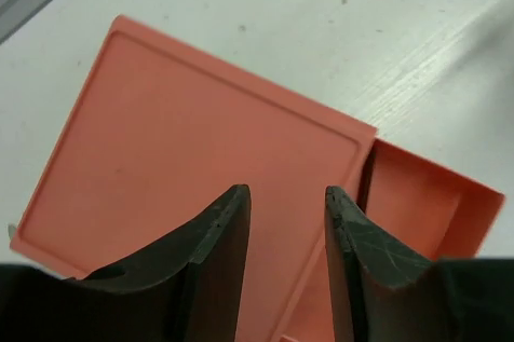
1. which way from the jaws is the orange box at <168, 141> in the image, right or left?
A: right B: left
B
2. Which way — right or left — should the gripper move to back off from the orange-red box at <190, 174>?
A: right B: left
A
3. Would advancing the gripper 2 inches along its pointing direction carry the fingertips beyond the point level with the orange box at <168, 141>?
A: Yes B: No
B
